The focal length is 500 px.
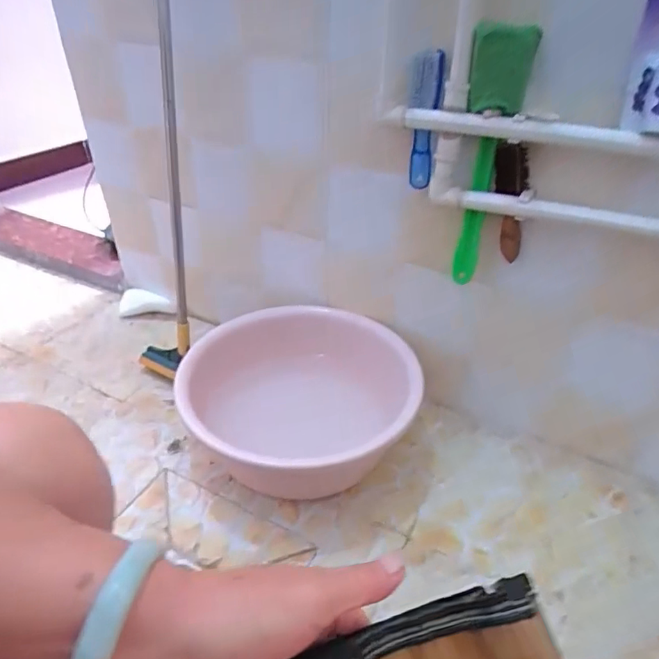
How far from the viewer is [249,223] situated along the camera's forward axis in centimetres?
101.7

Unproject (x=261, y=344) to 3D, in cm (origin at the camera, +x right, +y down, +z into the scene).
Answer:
(-12.8, 2.8, 93.8)

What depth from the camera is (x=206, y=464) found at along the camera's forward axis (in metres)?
0.840

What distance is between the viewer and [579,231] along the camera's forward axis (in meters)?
0.661

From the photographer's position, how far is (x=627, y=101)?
568 mm

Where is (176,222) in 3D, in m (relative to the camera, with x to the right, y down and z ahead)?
(-0.324, -0.226, 1.053)

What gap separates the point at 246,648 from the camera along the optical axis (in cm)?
23.0

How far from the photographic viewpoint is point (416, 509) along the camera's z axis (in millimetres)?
770

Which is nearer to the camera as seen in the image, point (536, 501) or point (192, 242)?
point (536, 501)

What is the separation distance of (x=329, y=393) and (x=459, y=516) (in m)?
0.313

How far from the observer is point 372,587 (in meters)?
0.261

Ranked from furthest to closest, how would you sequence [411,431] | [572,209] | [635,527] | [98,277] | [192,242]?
[98,277]
[192,242]
[411,431]
[635,527]
[572,209]

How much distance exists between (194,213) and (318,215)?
28.0 cm

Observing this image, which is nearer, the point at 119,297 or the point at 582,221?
the point at 582,221

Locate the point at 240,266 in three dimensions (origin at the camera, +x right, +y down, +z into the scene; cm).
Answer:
(-19.5, -13.8, 109.4)

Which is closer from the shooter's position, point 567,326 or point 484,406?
point 567,326

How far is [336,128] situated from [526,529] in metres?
0.737

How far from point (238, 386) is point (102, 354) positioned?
32.1cm

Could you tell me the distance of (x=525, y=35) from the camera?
56.1cm

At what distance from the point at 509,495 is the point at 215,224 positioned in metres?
0.756

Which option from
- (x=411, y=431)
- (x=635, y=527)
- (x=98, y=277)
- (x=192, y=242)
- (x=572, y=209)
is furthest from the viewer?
(x=98, y=277)

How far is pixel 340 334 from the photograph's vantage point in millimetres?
906

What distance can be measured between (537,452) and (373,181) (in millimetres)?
535
